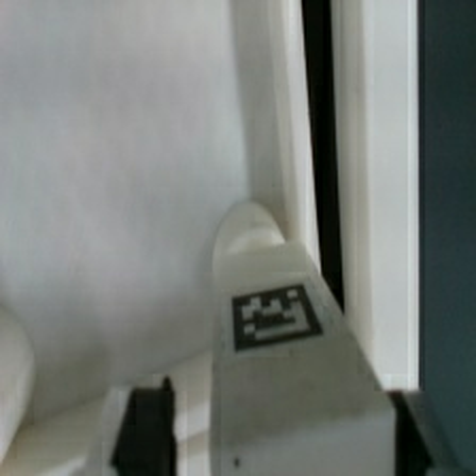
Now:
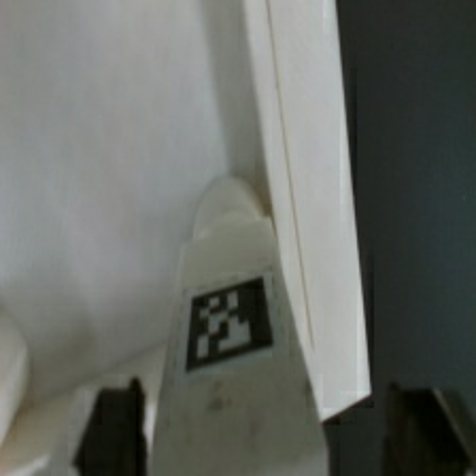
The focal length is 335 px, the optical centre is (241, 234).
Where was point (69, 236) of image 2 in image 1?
[136, 236]
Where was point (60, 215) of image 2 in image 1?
[131, 213]
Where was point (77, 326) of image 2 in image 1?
[132, 329]
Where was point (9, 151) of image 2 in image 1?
[88, 139]
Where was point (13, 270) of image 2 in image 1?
[74, 260]
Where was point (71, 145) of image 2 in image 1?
[151, 147]
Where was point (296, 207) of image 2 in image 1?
[370, 240]
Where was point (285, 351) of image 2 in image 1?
moved
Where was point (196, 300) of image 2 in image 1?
moved
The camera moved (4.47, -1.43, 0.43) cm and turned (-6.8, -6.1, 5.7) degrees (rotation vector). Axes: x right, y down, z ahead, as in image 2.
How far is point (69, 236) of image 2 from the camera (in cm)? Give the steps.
Match in image 1: (136, 236)
Lens distortion: small
With the camera's turn undone = (136, 236) rotated by (6.8, 6.1, -5.7) degrees = (172, 205)
Parallax in x = 172 - 69 = 103 px
Pixels from centre = 172 - 241 = -69 px
Depth = (focal length × move right - pixels from centre × move ahead) / parallax = (335 × 4.47 - (-69) × 0.43) / 103 = (1497.45 - (-29.67)) / 103 = 1527.12 / 103 = 14.8 cm
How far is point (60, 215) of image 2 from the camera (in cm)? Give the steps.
Match in image 1: (131, 213)
Lens distortion: small, but non-square pixels can throw off triangulation
Estimated depth ≈ 14.6 cm
